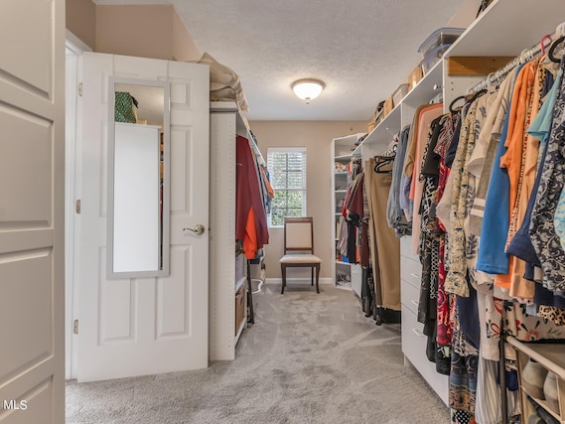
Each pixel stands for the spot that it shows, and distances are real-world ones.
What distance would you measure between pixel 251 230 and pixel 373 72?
6.92 feet

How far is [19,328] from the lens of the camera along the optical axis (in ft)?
2.69

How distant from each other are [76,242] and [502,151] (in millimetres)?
2168

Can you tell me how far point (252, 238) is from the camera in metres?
2.21

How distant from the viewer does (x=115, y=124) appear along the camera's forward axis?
1.84m

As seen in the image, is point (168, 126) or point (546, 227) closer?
point (546, 227)

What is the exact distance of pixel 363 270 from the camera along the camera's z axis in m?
2.89

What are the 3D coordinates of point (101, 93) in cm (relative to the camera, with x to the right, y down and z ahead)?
(-109, -72, 183)

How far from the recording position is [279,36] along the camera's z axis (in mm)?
2407

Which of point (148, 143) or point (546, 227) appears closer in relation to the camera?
point (546, 227)

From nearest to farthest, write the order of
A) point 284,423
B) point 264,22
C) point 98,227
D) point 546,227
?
point 546,227, point 284,423, point 98,227, point 264,22

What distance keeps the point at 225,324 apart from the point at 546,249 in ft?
6.03

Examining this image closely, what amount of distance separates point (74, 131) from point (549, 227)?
2263 mm

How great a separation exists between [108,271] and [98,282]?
9 centimetres

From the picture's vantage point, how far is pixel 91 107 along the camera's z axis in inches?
71.6

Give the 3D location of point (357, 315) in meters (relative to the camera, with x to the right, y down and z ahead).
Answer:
(0.76, 1.03, 2.93)

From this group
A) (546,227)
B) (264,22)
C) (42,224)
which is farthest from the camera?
(264,22)

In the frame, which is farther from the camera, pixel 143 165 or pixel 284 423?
pixel 143 165

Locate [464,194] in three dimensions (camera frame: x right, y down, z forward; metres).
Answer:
(0.63, -0.06, 1.00)

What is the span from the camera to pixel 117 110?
1.85 meters

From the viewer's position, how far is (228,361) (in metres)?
2.01

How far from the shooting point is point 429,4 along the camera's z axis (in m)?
2.04

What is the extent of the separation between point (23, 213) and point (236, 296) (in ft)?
5.23
